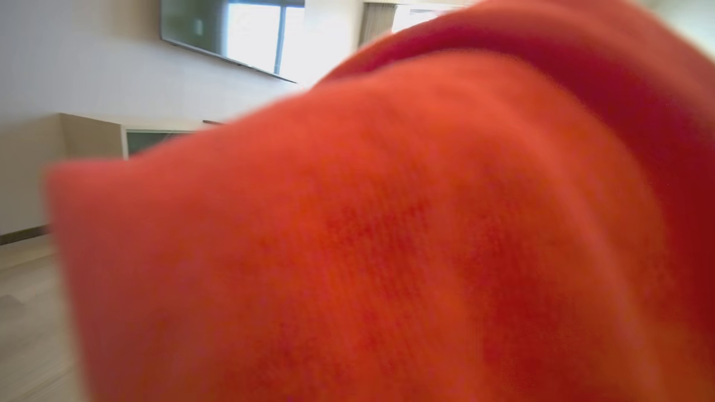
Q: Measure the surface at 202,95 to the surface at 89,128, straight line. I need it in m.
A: 0.67
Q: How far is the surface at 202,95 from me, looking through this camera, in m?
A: 1.60
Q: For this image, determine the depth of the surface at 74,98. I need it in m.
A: 1.08
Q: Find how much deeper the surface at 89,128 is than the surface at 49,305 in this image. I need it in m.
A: 0.27
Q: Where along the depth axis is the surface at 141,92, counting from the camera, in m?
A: 1.31
